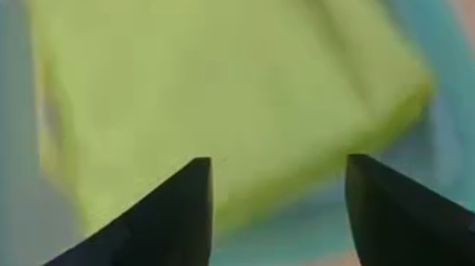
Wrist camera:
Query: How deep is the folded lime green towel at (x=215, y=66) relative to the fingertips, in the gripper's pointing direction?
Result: 9.1 cm
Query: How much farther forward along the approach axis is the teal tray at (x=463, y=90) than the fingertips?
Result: 8.1 cm
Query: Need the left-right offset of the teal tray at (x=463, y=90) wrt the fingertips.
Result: right by 8.1 cm
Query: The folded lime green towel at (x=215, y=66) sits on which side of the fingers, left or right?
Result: left
